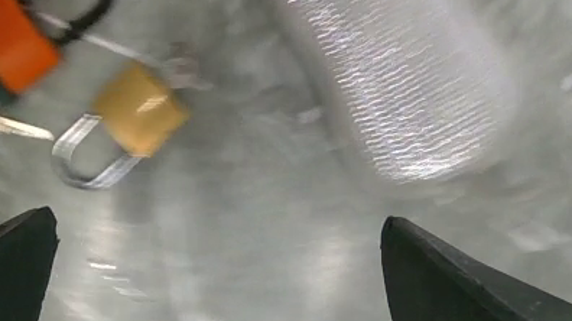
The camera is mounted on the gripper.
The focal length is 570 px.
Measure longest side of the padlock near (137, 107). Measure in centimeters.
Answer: ~6.9 cm
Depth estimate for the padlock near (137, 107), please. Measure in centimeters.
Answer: ~26.3 cm
